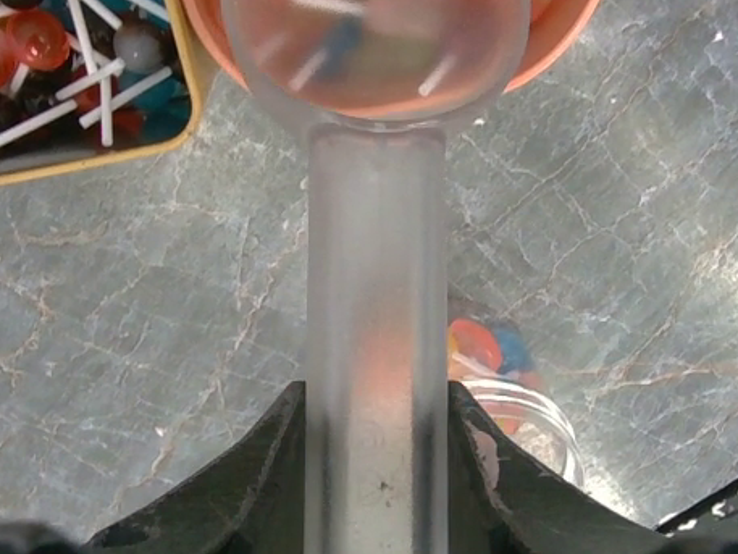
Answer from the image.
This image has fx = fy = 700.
Please tell me the depth of the point at (x=507, y=285) as seen from the camera. Report lengths in inches. Round it.
10 inches.
Which is nearer in depth, the point at (x=162, y=289) or the point at (x=104, y=498)?
The point at (x=162, y=289).
Does the point at (x=209, y=176) lie beyond 5.6 inches of the camera?
Yes.
Straight-line distance, the point at (x=727, y=184) to the point at (x=162, y=289)? Report lengths in inches. Round it.
8 inches.
Is the point at (x=414, y=21) in excess of 8 inches from the lens?
No.
Tell me the distance from the viewpoint to the point at (x=228, y=501). Report lengths in inches. Round it.
3 inches.
Please report the distance between the lens and the point at (x=727, y=184). Report lengths in inches. Round it.
10 inches.
